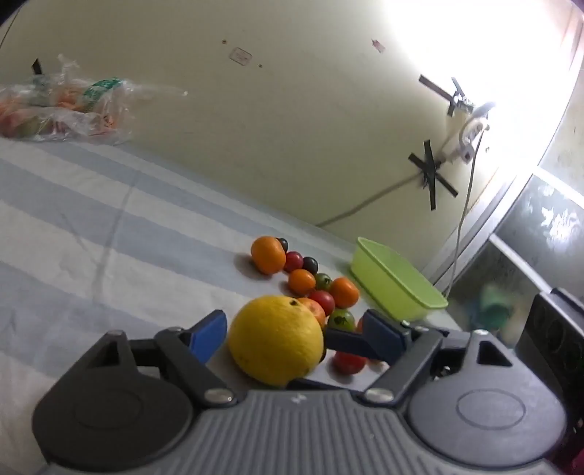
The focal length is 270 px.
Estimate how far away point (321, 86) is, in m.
0.419
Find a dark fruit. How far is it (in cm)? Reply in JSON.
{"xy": [311, 261], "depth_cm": 32.7}
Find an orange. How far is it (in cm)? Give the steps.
Pixel: (268, 256)
Endpoints: (260, 237), (276, 272)
Apparent span = √((276 - 260)² + (272 - 237)²) = 38 px
Real span ≈ 4.0 cm
Distance = focal length · real span / apparent span = 270 · 4.0 / 38 = 28.4 cm
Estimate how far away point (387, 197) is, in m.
0.612
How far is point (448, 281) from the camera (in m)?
0.775
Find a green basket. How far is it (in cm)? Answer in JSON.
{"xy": [390, 279], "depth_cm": 39.7}
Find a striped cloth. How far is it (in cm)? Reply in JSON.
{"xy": [112, 236], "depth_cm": 18.8}
